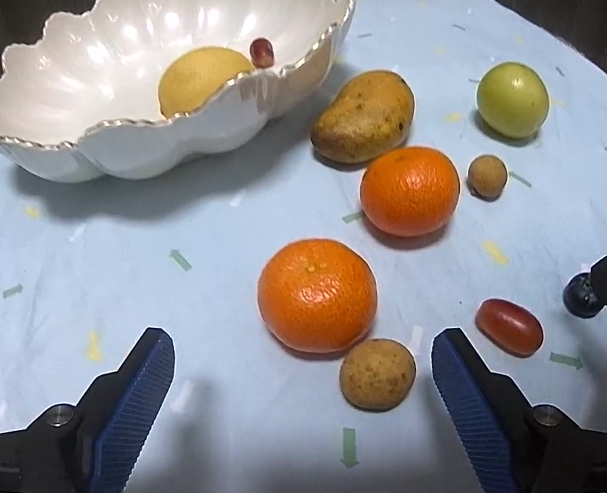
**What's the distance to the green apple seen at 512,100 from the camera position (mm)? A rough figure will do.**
approximately 210 mm

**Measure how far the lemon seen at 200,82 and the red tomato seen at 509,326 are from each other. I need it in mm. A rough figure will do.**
approximately 191 mm

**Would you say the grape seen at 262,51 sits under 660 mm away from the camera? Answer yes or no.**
yes

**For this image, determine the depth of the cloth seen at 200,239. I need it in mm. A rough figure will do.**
approximately 203 mm

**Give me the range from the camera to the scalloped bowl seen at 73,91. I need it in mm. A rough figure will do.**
approximately 291 mm

